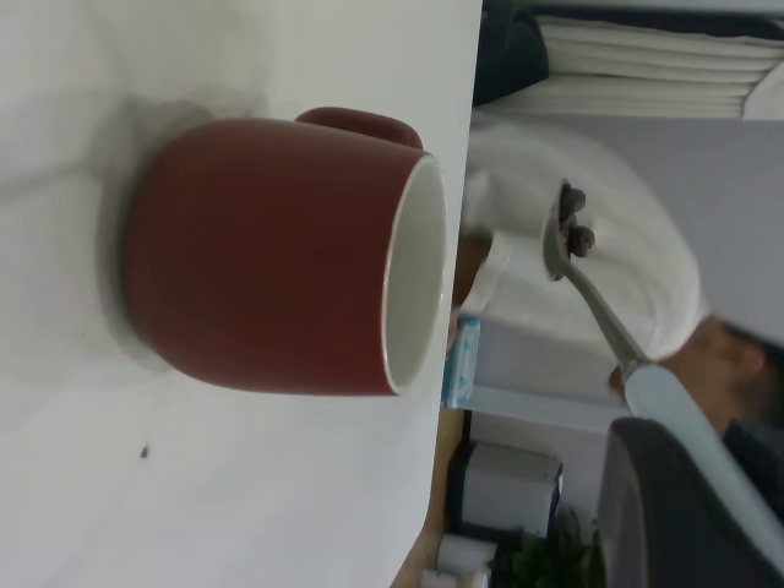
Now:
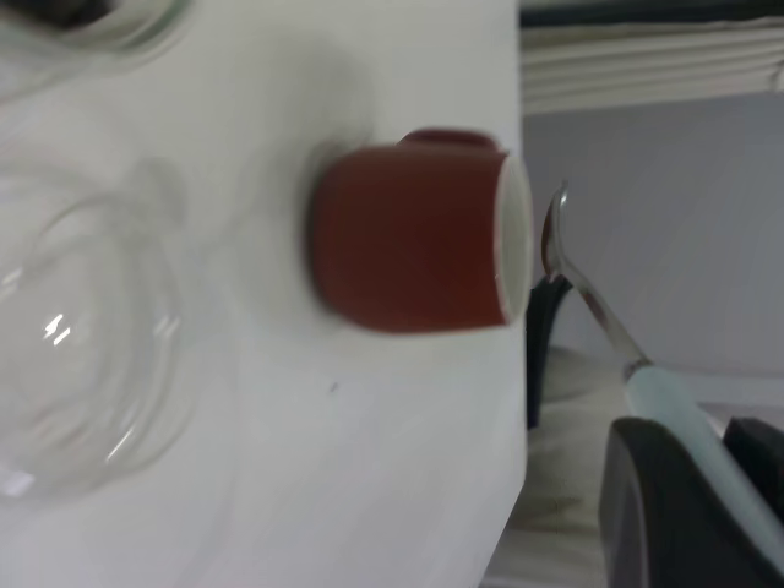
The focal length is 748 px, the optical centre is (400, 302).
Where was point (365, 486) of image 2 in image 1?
[196, 572]
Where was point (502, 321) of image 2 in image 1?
[388, 389]
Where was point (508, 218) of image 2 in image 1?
[421, 242]
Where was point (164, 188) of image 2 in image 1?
out of view
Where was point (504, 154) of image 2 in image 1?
[420, 154]
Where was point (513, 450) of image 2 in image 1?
[420, 491]
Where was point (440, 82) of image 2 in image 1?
[371, 60]
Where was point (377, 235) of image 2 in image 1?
[220, 247]
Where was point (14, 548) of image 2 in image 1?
out of view
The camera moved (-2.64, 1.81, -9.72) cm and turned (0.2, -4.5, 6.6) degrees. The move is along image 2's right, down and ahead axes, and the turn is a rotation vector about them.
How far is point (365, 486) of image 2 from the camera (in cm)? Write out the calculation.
Match in image 1: (196, 572)
Lens distortion: small
Corrected for the turn = (196, 572) rotated by (-0.2, 4.5, -6.6) degrees = (289, 588)
Shift in y = 588 - 486 = 102 px
Pixels from centre = 588 - 302 = 286 px
Depth = (focal length * move down - pixels from centre * move ahead) / shift = (748 * 1.81 - 286 * (-9.72)) / 102 = (1353.88 - (-2779.92)) / 102 = 4133.8 / 102 = 40.5 cm
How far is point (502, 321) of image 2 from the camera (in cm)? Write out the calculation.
Match in image 1: (388, 389)
Lens distortion: small
Corrected for the turn = (388, 389) rotated by (-0.2, 4.5, -6.6) degrees = (457, 389)
Shift in y = 389 - 321 = 68 px
Pixels from centre = 389 - 302 = 87 px
Depth = (focal length * move down - pixels from centre * move ahead) / shift = (748 * 1.81 - 87 * (-9.72)) / 68 = (1353.88 - (-845.64)) / 68 = 2199.52 / 68 = 32.3 cm
